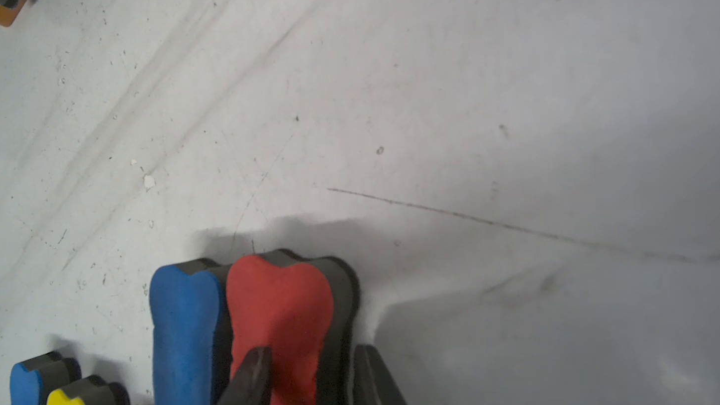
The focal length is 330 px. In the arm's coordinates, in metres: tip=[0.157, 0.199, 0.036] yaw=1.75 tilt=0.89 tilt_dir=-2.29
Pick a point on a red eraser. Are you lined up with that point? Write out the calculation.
Red eraser: at (278, 304)
Where the gripper would land if lowered vertically: (314, 365)
Error right in the picture ~ -0.009 m
Error up in the picture ~ 0.015 m
Picture right, in the arm's axes = (cos(yaw), sin(yaw)) = (cos(1.75), sin(1.75)) = (-0.178, 0.984)
Picture up, in the arm's axes = (-sin(yaw), cos(yaw)) = (-0.984, -0.178)
Move = error right * picture right + error up * picture up = -0.009 * (-0.178, 0.984) + 0.015 * (-0.984, -0.178) = (-0.013, -0.012) m
Goal = tip + move = (0.157, 0.199) + (-0.013, -0.012) = (0.144, 0.187) m
Length of the move = sqrt((-0.013)**2 + (-0.012)**2) = 0.018 m
Lined up (within 0.02 m)? 0.018 < 0.02, so yes
